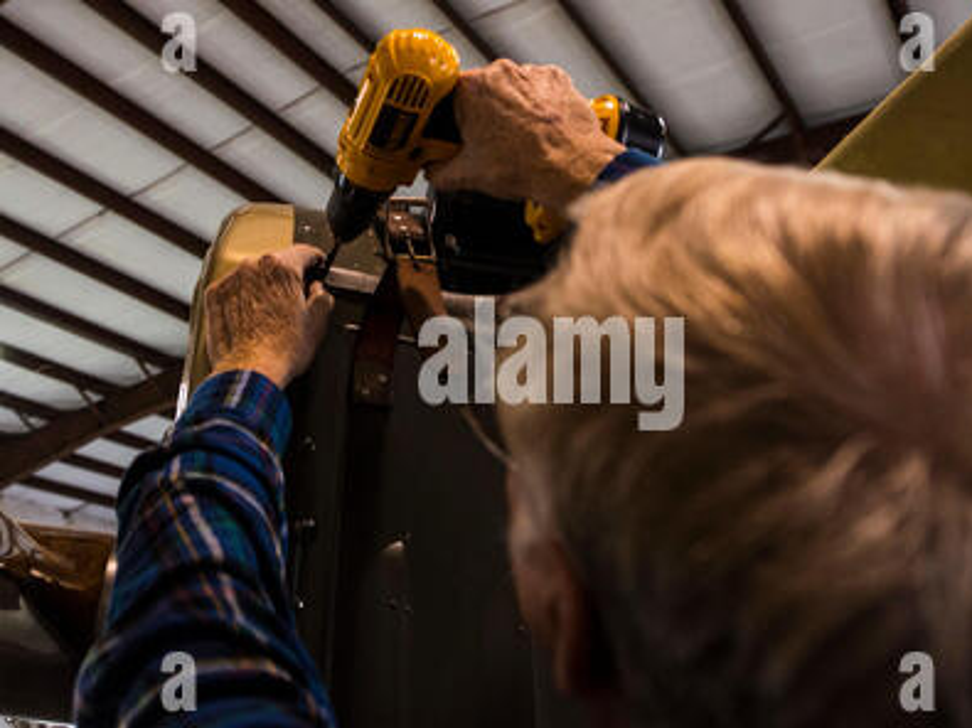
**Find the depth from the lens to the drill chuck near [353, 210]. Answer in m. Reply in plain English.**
From the viewpoint of this photo, the drill chuck near [353, 210] is 0.96 meters away.

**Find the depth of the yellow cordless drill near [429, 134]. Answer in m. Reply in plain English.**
From the viewpoint of this photo, the yellow cordless drill near [429, 134] is 0.90 meters away.

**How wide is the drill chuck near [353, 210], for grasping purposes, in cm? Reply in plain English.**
The true width of the drill chuck near [353, 210] is 4 centimeters.

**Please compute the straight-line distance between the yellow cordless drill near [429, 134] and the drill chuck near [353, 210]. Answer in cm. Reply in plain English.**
A string stretched from the yellow cordless drill near [429, 134] to the drill chuck near [353, 210] would measure 10 centimeters.

